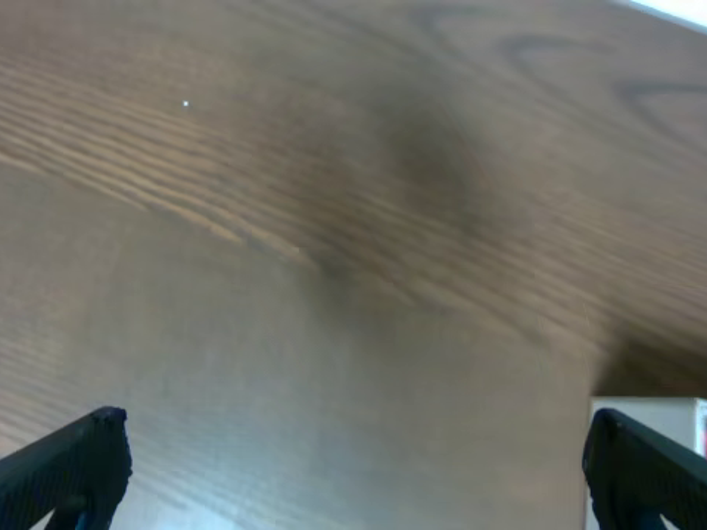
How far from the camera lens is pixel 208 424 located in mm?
321

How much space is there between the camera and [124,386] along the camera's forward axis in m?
0.32

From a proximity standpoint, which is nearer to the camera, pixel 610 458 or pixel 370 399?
pixel 610 458

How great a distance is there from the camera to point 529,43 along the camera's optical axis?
430mm

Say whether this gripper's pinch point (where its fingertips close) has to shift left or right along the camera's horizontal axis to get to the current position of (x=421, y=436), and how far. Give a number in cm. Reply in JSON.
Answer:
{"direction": "right", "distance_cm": 5.0}

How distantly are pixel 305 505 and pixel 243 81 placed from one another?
324mm

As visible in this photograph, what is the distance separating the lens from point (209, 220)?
0.36 metres

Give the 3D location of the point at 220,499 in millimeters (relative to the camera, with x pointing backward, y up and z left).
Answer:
(-310, -154, 87)

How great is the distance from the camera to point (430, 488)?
0.33m

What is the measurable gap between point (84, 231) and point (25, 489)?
0.32 metres

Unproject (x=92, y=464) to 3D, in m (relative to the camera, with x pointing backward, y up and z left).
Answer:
(-0.083, -0.035, 0.046)

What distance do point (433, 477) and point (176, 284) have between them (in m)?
0.23

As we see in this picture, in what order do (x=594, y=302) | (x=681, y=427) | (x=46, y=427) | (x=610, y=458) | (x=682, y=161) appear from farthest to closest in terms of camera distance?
(x=682, y=161) → (x=594, y=302) → (x=46, y=427) → (x=681, y=427) → (x=610, y=458)

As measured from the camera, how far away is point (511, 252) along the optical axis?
1.238ft

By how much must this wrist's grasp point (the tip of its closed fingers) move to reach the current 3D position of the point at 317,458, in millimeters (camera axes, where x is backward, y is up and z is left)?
(-228, -97, 23)

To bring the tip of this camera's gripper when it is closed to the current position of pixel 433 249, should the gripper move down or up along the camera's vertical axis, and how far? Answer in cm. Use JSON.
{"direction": "up", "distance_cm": 4.6}

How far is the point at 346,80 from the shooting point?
1.316 ft

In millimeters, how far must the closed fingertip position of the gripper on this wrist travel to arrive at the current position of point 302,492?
253

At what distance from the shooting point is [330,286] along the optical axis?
355 millimetres

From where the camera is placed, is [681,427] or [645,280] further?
[645,280]

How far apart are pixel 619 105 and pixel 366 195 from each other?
0.811 feet

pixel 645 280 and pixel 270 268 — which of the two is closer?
pixel 270 268

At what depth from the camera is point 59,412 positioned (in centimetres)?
31.3

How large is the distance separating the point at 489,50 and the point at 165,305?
1.136ft

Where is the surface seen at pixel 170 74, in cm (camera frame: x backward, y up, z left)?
(-38.6, 15.5, 14.9)

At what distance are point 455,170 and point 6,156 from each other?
0.34m

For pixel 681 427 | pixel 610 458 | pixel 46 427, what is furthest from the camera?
pixel 46 427
